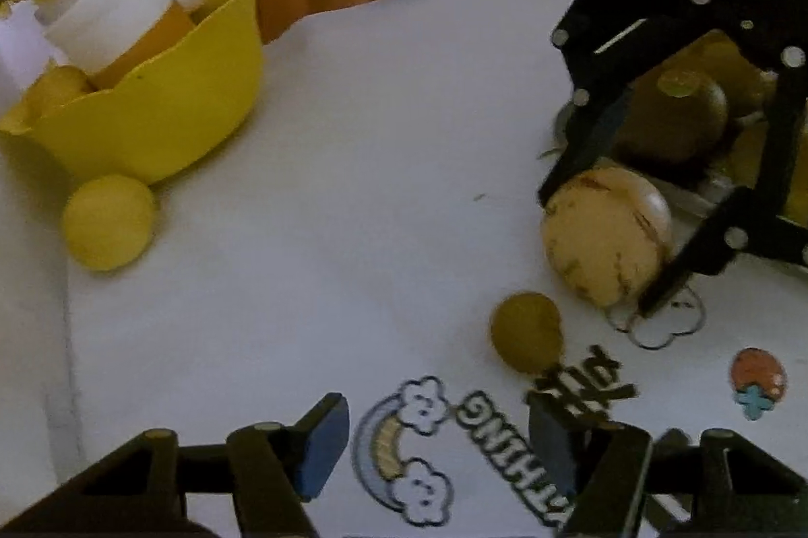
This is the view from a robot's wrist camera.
Would you mind estimating how wide the brown round fruit at (x=525, y=325) is? A rough figure will do. Write numbers in words.
Answer: twenty-eight millimetres
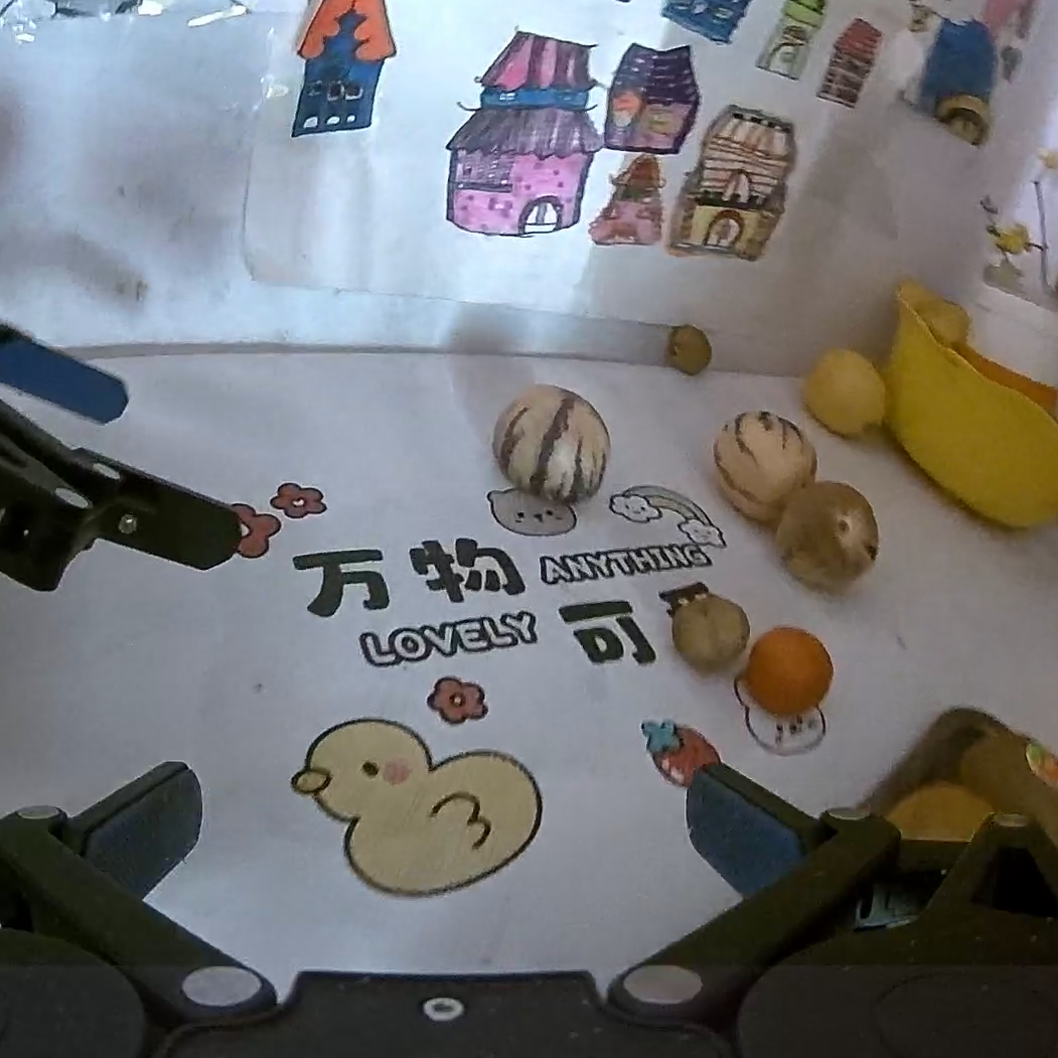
Would you mind estimating how wide the striped beige melon at (x=549, y=441) is? A rough figure will do. Write numbers in words.
Answer: fifty millimetres
